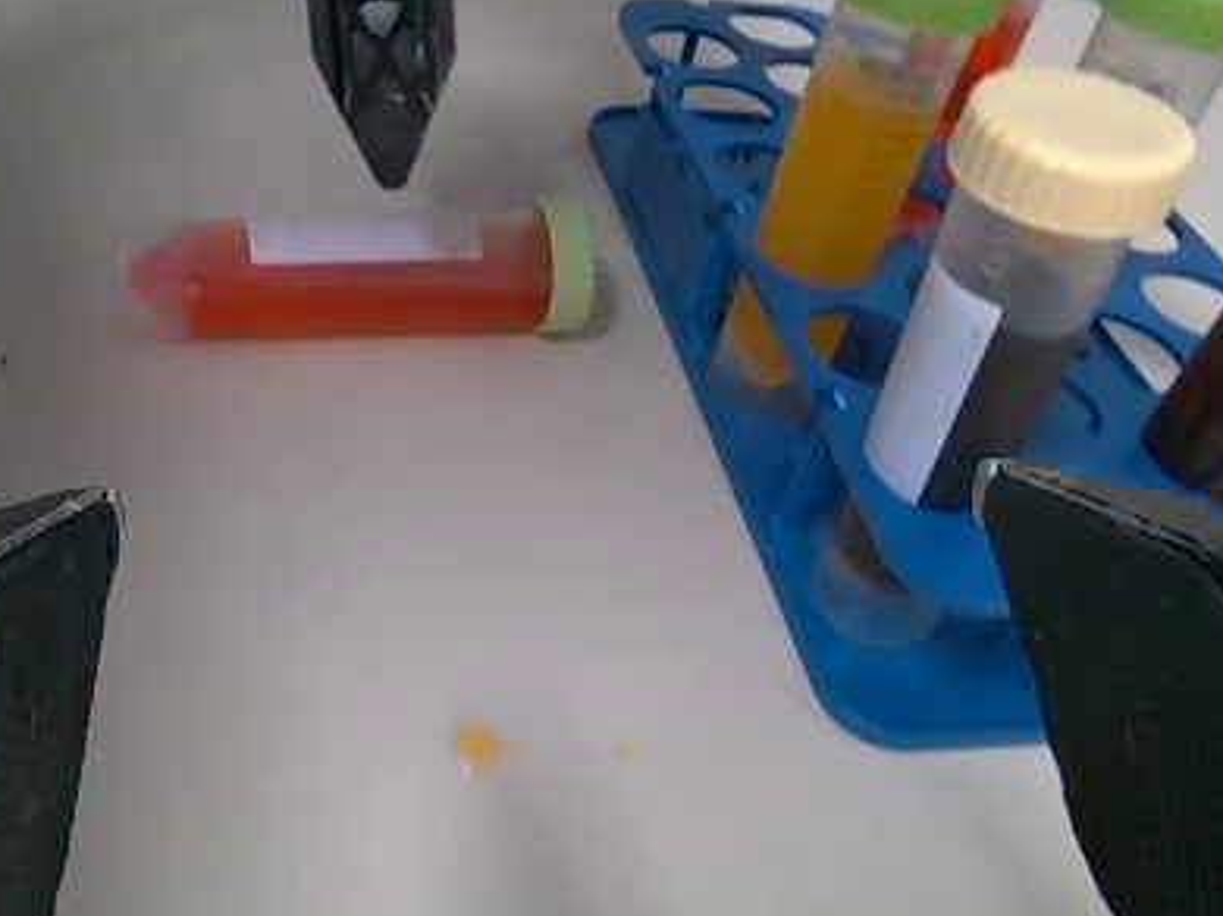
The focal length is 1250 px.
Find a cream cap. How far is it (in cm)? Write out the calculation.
Pixel: (1061, 149)
Edge pixels: (963, 116), (1180, 189)
Size in the image = √((1180 − 963)² + (189 − 116)²) = 229 px
Real size ≈ 3.2 cm
Distance = focal length × real size ÷ size in the image = 1250 × 3.2 ÷ 229 = 17.5 cm
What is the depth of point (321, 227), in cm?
31.4
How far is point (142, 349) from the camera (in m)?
0.299
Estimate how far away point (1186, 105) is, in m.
0.257
